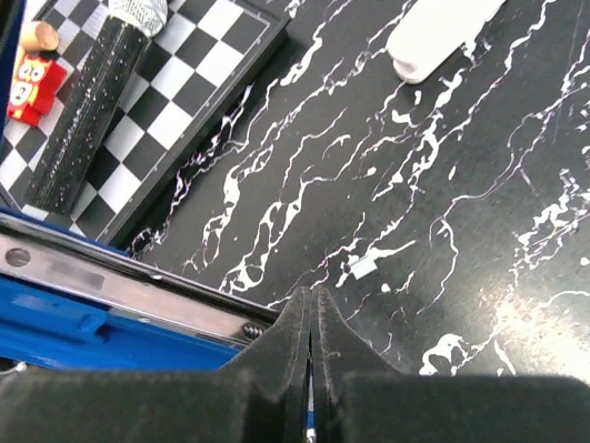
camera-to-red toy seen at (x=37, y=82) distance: 47 centimeters
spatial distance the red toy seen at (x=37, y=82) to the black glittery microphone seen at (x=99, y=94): 11 centimeters
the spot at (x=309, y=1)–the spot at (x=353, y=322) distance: 29 centimeters
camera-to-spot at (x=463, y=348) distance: 27 centimeters
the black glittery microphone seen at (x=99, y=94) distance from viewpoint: 40 centimeters
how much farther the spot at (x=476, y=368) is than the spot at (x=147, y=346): 12 centimeters
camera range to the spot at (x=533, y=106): 30 centimeters
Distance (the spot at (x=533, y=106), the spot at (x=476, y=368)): 19 centimeters
